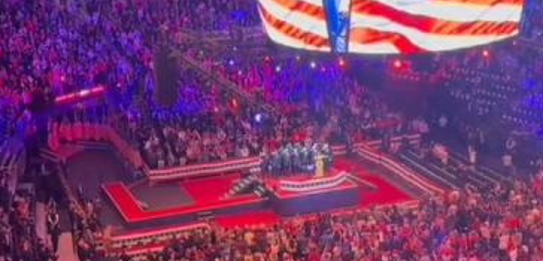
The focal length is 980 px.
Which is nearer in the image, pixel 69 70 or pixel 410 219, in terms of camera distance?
pixel 410 219

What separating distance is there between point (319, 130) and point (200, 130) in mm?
4016

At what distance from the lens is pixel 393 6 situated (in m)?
21.3

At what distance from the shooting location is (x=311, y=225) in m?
22.7

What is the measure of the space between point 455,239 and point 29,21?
20628mm

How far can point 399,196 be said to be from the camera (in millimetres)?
28142

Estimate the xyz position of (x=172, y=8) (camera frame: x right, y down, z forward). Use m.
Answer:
(-4.01, -4.96, 39.83)

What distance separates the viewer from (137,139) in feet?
99.8

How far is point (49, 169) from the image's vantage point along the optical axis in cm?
2868

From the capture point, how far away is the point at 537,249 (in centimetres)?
1959

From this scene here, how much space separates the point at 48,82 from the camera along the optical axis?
32.2 meters

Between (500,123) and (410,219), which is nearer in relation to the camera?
(410,219)

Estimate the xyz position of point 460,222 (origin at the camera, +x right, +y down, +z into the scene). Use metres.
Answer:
(4.40, 2.16, 22.66)

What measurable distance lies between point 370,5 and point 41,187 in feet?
36.1

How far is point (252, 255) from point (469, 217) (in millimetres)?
5376

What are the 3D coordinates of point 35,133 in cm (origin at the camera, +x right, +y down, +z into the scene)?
(-695, 9, 2898)

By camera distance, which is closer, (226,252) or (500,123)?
(226,252)

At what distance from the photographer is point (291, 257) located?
20.6 meters

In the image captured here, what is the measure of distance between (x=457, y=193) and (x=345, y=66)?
12184mm

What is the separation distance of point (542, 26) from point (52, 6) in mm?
18343

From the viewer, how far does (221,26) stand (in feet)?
130
